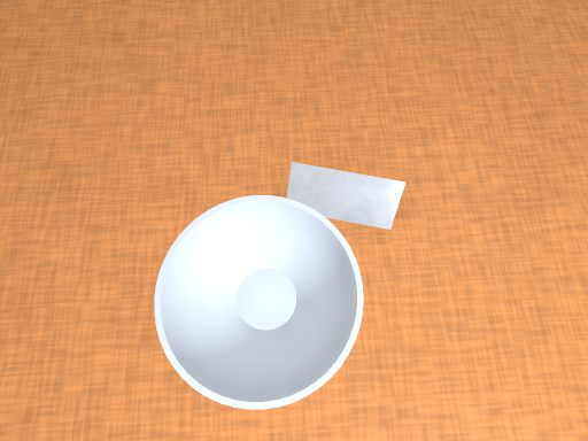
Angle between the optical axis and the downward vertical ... 17 degrees
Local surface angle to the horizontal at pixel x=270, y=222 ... 62 degrees
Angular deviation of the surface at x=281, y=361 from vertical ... 39 degrees
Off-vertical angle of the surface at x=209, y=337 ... 38 degrees
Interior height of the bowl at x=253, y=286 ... 6.9cm
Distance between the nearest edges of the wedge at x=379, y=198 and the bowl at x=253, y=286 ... 4.2cm
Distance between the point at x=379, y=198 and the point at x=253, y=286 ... 14.7cm
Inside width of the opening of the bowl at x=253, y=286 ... 14.2cm
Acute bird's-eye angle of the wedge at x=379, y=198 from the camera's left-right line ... 11 degrees
